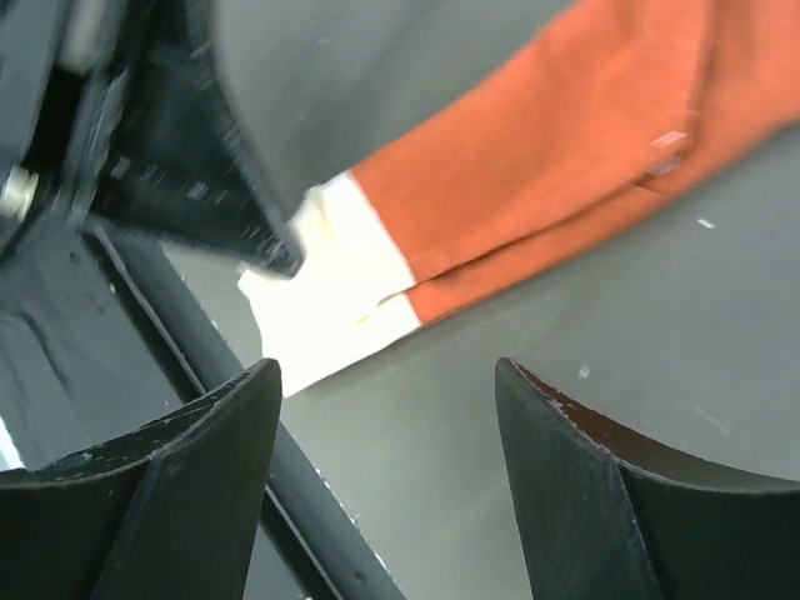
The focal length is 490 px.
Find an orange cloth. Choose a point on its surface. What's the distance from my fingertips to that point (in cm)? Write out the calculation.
Where the fingertips would meet: pixel (387, 370), depth ≈ 14.9 cm
Orange cloth: pixel (634, 96), depth ≈ 17.6 cm
Ahead = object depth - fingertip depth = 17.6 - 14.9 = 2.7 cm
Right of the fingertips ≈ 8.9 cm
Down from the fingertips ≈ -9.5 cm
Total distance = sqrt(ahead^2 + right^2 + down^2) = sqrt(2.7^2 + 8.9^2 + (-9.5)^2) = 13.3 cm
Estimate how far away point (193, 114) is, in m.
0.168
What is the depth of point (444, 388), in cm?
21.3
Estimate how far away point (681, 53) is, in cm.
17.2
